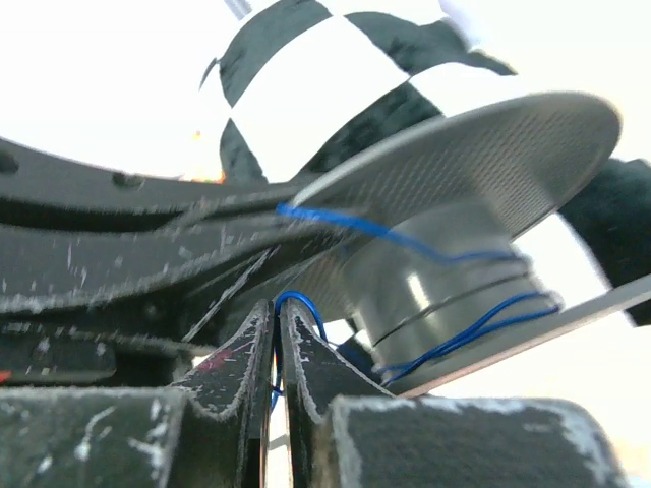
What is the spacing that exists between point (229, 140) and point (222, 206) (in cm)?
37.6

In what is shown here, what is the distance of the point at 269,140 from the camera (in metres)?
0.439

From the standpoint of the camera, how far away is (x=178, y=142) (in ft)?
2.678

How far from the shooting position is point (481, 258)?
16.6cm

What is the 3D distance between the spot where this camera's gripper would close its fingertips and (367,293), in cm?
4.3

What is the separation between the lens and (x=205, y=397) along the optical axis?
0.070 meters

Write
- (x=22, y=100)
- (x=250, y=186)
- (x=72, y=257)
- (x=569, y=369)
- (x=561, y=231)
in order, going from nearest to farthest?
(x=72, y=257), (x=250, y=186), (x=561, y=231), (x=569, y=369), (x=22, y=100)

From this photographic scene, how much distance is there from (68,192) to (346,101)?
31.0 centimetres

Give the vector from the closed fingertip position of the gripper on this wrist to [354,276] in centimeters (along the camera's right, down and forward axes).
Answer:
(2.7, -0.9, 3.0)

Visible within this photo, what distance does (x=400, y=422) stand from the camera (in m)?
0.032

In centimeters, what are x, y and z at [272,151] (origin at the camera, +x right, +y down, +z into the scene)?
(-5.3, -9.1, 43.2)

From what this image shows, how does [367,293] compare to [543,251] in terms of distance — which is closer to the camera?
[367,293]

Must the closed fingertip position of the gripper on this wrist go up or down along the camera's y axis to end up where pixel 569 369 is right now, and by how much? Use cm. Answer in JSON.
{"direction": "down", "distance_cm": 8.9}

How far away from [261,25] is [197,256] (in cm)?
49.3

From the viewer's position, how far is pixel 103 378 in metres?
0.123

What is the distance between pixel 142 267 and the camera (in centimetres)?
11.6

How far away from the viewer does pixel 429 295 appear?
16.1 centimetres

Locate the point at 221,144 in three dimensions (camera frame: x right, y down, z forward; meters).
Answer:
(-0.124, -0.117, 0.514)

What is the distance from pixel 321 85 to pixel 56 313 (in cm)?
35.6

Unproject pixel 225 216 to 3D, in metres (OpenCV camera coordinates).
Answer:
(-0.033, -0.009, 0.144)

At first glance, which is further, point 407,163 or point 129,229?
point 407,163

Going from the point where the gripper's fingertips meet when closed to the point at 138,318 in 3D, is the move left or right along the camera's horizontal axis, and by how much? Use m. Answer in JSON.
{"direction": "left", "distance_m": 0.039}

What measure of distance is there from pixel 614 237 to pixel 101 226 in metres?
0.288

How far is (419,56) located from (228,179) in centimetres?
23.9

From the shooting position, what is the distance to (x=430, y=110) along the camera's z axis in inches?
13.90

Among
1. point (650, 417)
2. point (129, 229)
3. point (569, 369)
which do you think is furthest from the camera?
point (569, 369)

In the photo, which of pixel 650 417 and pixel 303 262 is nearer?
pixel 303 262
